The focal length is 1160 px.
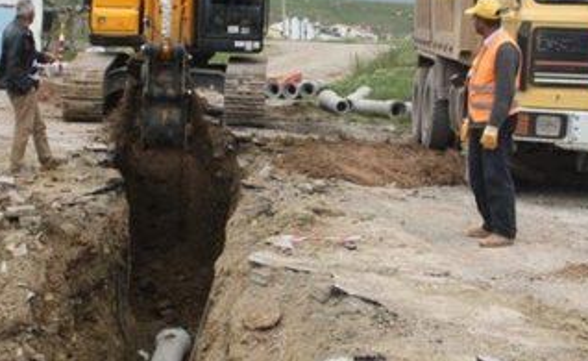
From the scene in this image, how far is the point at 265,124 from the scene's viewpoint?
17.3 meters

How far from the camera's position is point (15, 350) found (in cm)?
846

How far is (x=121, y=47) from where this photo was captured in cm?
1651

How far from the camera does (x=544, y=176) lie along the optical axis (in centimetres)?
1393

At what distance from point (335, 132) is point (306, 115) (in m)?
2.71

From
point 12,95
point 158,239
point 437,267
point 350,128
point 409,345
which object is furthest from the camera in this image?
point 350,128

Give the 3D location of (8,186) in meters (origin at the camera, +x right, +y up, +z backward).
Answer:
(-2.76, -0.05, -11.08)

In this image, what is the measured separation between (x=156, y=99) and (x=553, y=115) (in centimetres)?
470

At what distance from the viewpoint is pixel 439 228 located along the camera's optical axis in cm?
1025

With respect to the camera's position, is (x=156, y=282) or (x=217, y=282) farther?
(x=156, y=282)

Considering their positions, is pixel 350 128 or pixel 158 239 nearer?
pixel 158 239

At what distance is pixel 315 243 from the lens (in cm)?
919

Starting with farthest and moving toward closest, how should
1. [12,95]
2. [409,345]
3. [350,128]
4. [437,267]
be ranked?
[350,128] > [12,95] > [437,267] > [409,345]

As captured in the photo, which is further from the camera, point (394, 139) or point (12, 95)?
point (394, 139)

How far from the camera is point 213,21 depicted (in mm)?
16071

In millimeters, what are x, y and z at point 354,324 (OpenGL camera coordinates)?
(348, -839, -6796)

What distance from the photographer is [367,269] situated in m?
8.27

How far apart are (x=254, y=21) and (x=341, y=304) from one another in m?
9.52

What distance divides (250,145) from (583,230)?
18.2 ft

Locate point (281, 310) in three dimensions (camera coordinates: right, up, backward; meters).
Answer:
(-0.08, -0.84, -7.51)

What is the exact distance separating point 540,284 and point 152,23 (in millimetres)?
7153

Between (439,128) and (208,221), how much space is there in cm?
368

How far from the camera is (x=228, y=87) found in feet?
54.0
